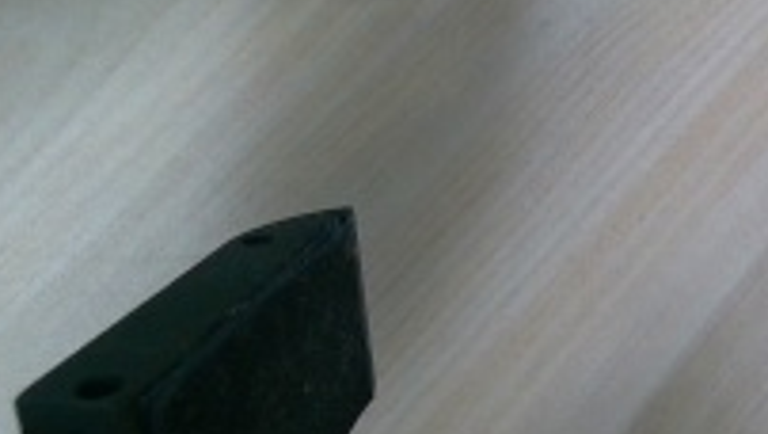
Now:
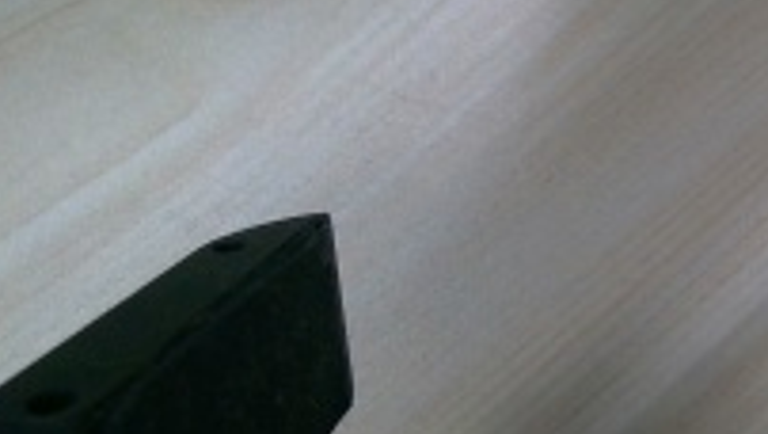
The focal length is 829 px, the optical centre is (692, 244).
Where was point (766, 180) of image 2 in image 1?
[406, 278]
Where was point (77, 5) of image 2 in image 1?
out of view
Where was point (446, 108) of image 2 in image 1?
[52, 254]
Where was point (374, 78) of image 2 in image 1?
out of view
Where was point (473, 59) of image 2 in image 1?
[79, 199]
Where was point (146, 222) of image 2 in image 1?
out of view
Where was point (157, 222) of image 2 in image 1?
out of view
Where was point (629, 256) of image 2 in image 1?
hidden
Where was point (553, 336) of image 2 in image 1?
out of view
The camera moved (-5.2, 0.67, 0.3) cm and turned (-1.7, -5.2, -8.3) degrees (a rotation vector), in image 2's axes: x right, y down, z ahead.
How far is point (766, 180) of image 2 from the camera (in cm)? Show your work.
In image 1: (406, 278)
Lens distortion: small
Corrected for the turn = (406, 278) rotated by (1.7, 5.2, 8.3) degrees = (488, 218)
Shift in x = 488 - 766 = -278 px
Pixels from centre = 488 - 692 = -204 px
Depth = (focal length * move right - pixels from centre * move ahead) / shift = (829 * (-5.2) - (-204) * 0.3) / (-278) = (-4310.8 - (-61.2)) / (-278) = -4249.6 / (-278) = 15.3 cm
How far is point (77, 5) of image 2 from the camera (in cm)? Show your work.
In image 1: out of view, so can't triangulate
Depth by eye: about 14.3 cm
